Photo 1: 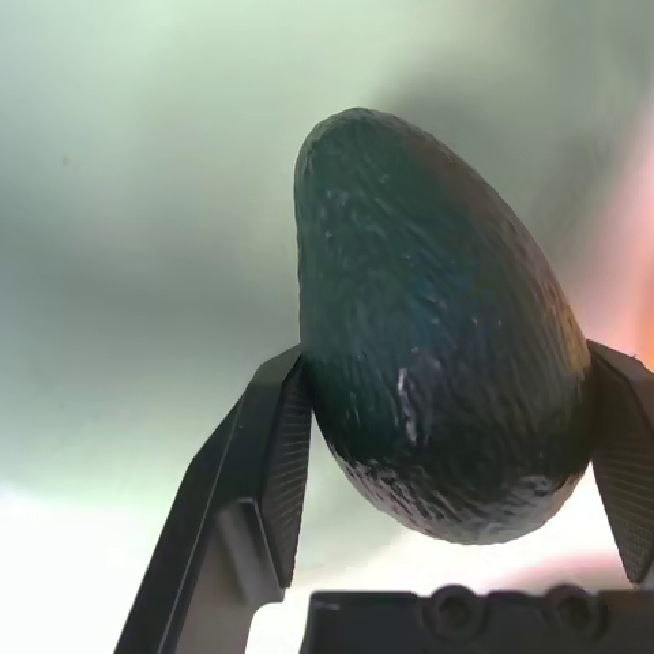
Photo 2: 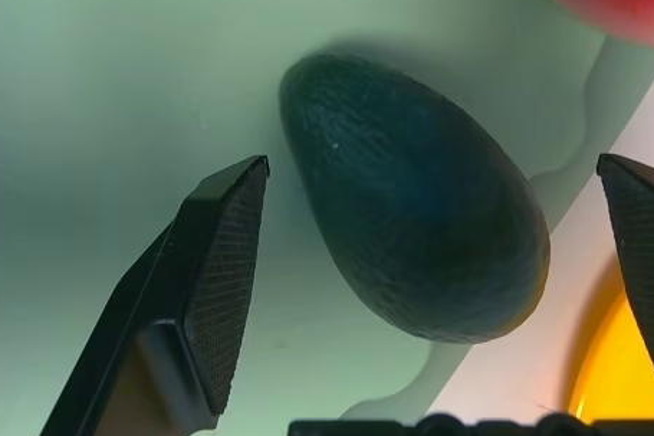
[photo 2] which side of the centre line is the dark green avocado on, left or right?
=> right
